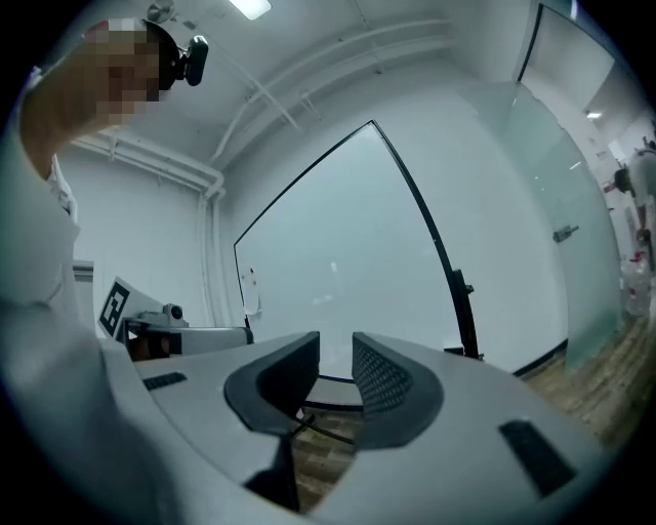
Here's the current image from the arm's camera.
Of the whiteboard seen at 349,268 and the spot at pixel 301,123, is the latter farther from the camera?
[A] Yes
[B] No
A
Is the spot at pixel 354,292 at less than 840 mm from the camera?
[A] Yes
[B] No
A
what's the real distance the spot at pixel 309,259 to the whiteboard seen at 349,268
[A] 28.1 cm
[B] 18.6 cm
B
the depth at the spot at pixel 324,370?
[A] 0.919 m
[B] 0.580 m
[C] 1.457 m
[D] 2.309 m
B
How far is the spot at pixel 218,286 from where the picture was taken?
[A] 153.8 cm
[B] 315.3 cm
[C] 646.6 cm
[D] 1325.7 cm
A
